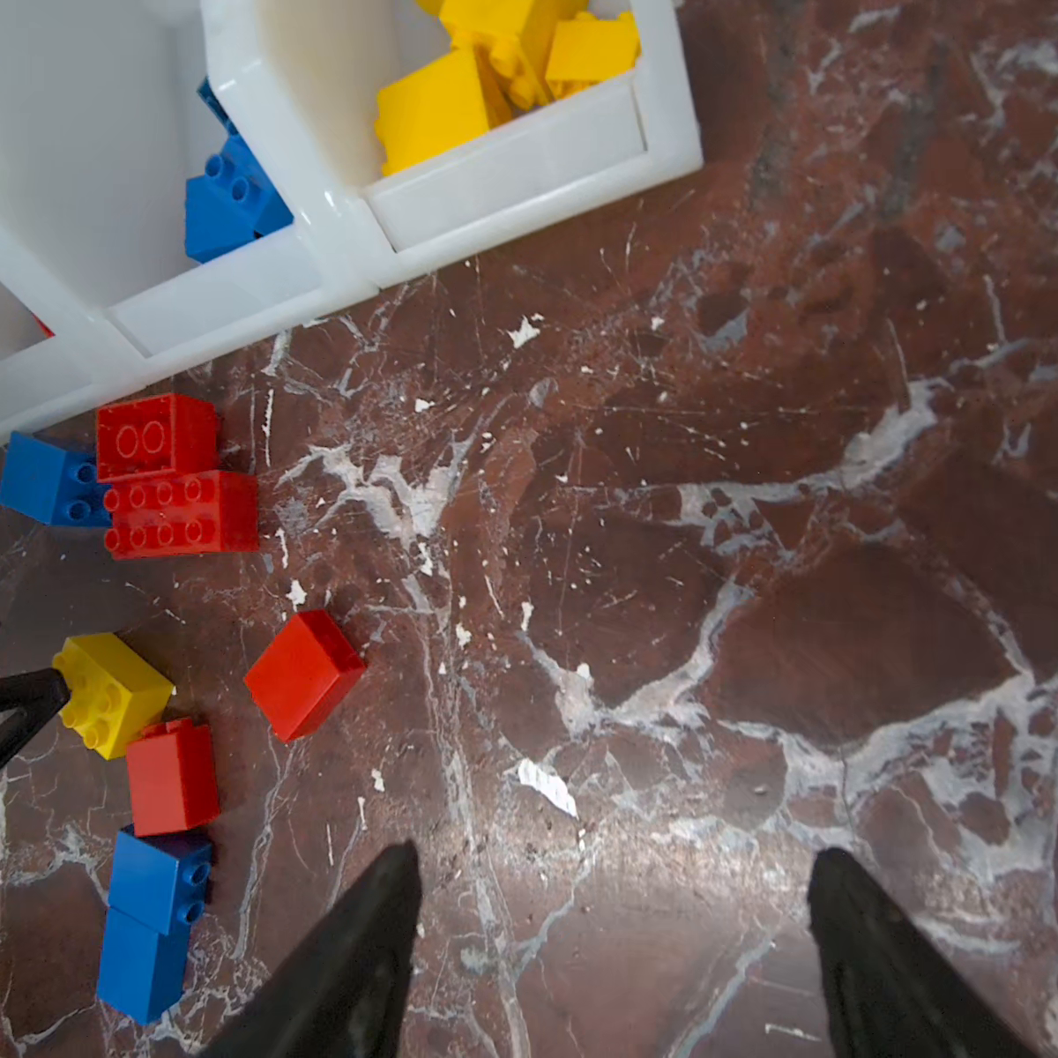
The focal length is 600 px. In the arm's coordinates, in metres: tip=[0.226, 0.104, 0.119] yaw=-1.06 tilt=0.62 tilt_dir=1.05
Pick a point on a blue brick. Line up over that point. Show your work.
Blue brick: pixel (48, 487)
Going straight down, the gripper lands at: (714, 709)
Gap right in the image: about -0.284 m
Gap up in the image: about 0.078 m
Image right, in the arm's axes = (cos(yaw), sin(yaw)) = (cos(-1.06), sin(-1.06)) = (0.489, -0.872)
Image up, in the arm's axes = (-sin(yaw), cos(yaw)) = (0.872, 0.489)
Move = gap right * image right + gap up * image up = -0.284 * (0.489, -0.872) + 0.078 * (0.872, 0.489) = (-0.071, 0.286) m
Goal = tip + move = (0.226, 0.104) + (-0.071, 0.286) = (0.155, 0.390) m
Distance to move = sqrt((-0.071)^2 + 0.286^2) = 0.295 m
Lined up before the move (within 0.02 m)? 0.295 >= 0.02, so no
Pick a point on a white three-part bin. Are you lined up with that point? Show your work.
White three-part bin: pixel (2, 134)
Going straight down, the gripper lands at: (714, 709)
Gap right in the image: about -0.233 m
Gap up in the image: about 0.187 m
Image right, in the arm's axes = (cos(yaw), sin(yaw)) = (cos(-1.06), sin(-1.06)) = (0.489, -0.872)
Image up, in the arm's axes = (-sin(yaw), cos(yaw)) = (0.872, 0.489)
Move = gap right * image right + gap up * image up = -0.233 * (0.489, -0.872) + 0.187 * (0.872, 0.489) = (0.049, 0.295) m
Goal = tip + move = (0.226, 0.104) + (0.049, 0.295) = (0.275, 0.399) m
Distance to move = sqrt(0.049^2 + 0.295^2) = 0.299 m
Lined up (within 0.02 m)? 0.299 >= 0.02, so no
